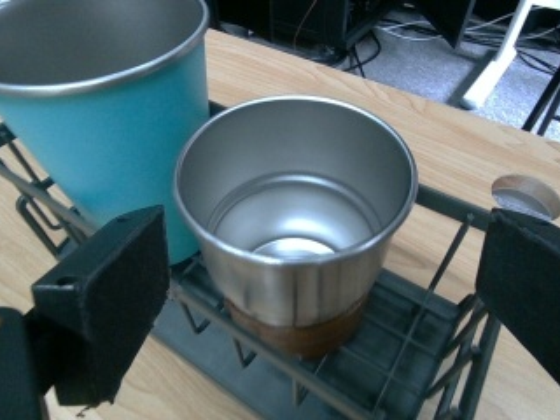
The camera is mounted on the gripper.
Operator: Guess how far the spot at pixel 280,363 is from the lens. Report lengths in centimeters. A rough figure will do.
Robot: 11 cm
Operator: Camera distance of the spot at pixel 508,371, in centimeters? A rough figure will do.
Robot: 20 cm
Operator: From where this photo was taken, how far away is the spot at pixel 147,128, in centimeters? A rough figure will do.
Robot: 13 cm
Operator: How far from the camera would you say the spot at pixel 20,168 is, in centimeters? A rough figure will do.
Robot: 32 cm
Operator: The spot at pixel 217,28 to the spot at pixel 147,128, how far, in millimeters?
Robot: 1519 mm
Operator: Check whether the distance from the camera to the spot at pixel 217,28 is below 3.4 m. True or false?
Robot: True
